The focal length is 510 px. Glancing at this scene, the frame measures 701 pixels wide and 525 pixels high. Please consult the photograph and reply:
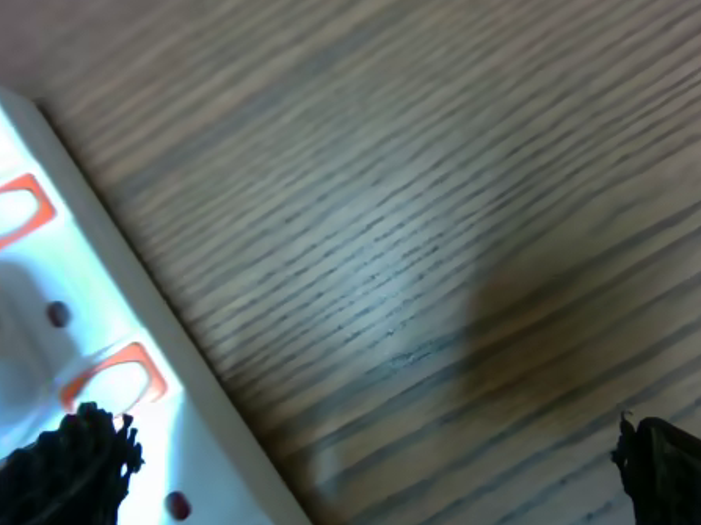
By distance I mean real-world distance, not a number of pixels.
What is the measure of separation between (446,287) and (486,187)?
2.9 centimetres

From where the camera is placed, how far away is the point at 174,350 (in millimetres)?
137

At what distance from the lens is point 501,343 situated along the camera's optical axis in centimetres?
13.2

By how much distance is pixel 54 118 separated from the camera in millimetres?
163

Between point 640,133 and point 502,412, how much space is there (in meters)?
0.08

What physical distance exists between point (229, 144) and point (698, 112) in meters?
0.13

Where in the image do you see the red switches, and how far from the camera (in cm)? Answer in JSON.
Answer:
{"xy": [3, 213], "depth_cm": 13.7}

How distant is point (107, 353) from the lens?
5.09 inches

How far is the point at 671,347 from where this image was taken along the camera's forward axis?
0.407 ft

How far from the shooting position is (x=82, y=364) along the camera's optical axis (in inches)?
5.05

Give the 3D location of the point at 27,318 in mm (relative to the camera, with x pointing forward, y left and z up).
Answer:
(130, 79, -14)

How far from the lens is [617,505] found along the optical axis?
0.12m

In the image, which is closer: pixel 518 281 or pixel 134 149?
pixel 518 281

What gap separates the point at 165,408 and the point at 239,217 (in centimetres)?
5.5

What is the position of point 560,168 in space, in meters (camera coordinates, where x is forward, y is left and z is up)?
(0.132, -0.056, 0.025)

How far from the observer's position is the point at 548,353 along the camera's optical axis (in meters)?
0.13
